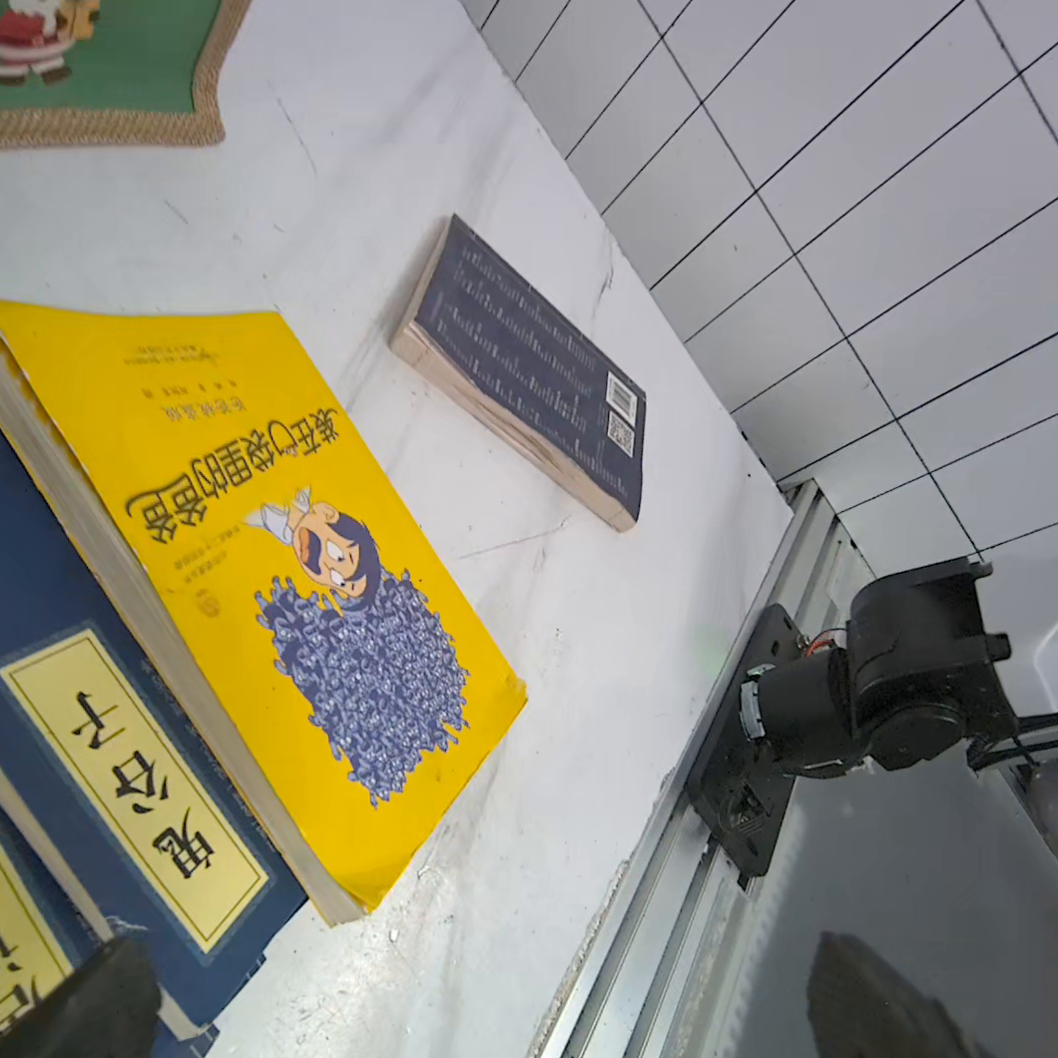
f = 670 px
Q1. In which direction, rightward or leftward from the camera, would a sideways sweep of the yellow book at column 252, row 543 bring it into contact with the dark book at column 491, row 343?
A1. rightward

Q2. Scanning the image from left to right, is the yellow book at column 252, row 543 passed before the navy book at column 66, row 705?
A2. no

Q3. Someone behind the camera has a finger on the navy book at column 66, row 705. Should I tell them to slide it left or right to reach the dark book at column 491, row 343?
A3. right

